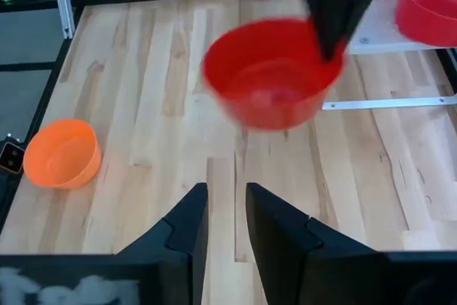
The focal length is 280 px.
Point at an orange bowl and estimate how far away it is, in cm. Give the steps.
Location: (62, 157)
Opposite edges: (25, 153), (100, 153)
Size in pixels = 100 - 25 = 75 px
True size ~ 11.9 cm
Distance from the camera = focal length * true size / size in pixels = 280 * 11.9 / 75 = 44.4 cm
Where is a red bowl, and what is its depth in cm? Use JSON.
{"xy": [269, 73], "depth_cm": 27.7}
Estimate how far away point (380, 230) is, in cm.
36.8
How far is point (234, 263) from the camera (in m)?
0.370
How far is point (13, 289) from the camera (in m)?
0.034
